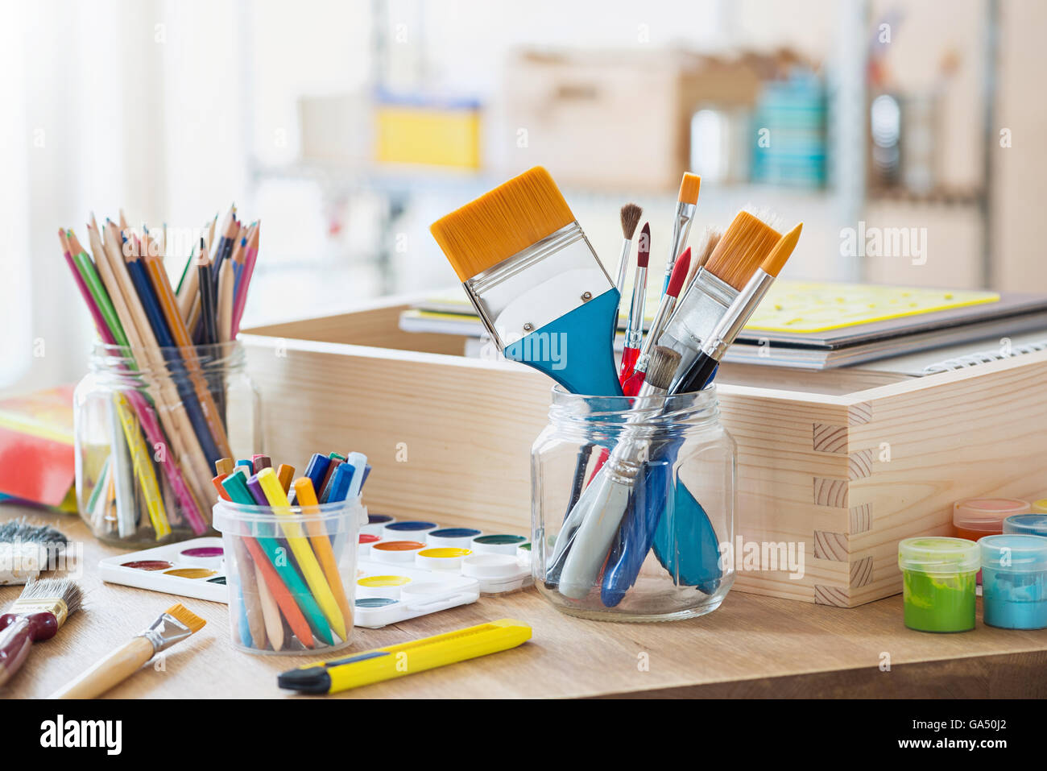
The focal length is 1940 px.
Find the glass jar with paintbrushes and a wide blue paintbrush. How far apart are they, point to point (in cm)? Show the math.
Glass jar with paintbrushes: at (634, 502), depth ≈ 92.1 cm
Wide blue paintbrush: at (536, 282), depth ≈ 91.8 cm
Offset in the image plane ≈ 11.4 cm
Depth offset = 92.1 - 91.8 = 0.3 cm
Distance = √(offset in the image plane² + depth offset²) = √(11.4² + 0.3²) = 11.4 cm
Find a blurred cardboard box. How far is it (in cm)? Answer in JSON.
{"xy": [614, 112], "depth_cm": 225.6}
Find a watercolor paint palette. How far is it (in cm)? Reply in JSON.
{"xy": [447, 552], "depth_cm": 103.7}
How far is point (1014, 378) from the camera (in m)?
1.048
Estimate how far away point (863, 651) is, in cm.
90.2
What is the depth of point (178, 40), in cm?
229.6
